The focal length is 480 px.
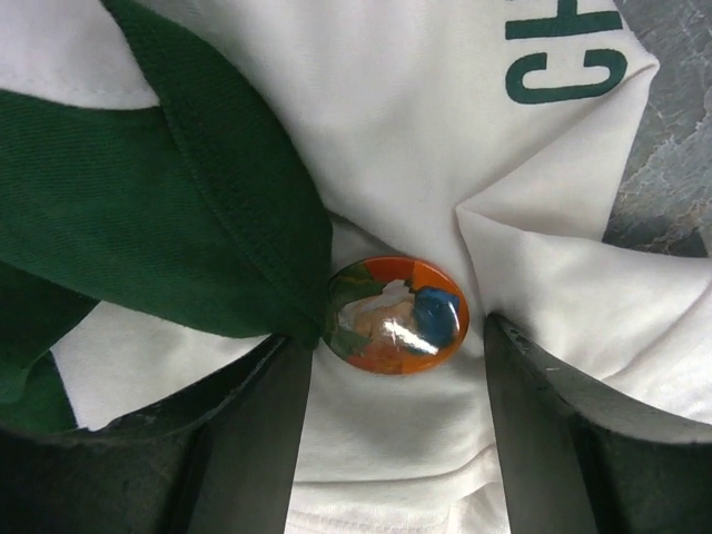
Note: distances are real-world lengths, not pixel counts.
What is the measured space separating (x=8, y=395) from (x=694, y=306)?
19.3cm

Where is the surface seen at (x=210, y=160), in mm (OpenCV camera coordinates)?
(-29, -21, 99)

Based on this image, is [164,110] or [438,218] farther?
[438,218]

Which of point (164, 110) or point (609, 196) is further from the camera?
point (609, 196)

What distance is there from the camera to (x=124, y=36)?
0.089 meters

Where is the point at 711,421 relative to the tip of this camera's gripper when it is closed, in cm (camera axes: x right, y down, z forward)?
(10.7, 3.3, 0.2)

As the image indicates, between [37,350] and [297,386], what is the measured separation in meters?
0.076

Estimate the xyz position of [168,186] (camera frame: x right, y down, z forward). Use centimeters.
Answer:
(-3.7, -1.6, 9.9)

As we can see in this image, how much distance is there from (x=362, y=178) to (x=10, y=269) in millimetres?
98

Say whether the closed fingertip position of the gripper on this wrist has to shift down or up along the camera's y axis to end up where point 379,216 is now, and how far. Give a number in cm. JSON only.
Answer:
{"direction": "up", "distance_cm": 3.2}

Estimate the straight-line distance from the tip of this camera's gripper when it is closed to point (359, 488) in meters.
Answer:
0.054

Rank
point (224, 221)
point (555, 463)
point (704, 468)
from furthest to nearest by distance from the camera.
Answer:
point (224, 221), point (555, 463), point (704, 468)

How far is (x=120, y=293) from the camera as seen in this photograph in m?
0.117

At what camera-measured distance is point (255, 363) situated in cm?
10.7

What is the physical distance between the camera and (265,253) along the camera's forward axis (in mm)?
107

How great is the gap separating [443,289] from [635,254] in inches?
2.11

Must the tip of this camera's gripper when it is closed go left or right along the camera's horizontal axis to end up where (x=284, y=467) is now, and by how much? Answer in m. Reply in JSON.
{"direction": "left", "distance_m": 0.030}

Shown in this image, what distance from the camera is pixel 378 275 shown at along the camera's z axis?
131 millimetres

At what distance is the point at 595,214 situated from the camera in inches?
5.05

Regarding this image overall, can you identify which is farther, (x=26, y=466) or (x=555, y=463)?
(x=555, y=463)

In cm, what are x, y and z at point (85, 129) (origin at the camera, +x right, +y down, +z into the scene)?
(-5.0, -2.5, 9.4)

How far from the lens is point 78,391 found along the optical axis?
15.2cm

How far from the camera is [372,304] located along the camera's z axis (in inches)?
5.23

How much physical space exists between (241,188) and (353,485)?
0.104 metres

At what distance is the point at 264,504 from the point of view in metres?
0.099

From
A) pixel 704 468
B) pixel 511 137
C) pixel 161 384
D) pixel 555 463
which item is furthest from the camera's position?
pixel 161 384

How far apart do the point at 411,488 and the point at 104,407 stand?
0.097 meters
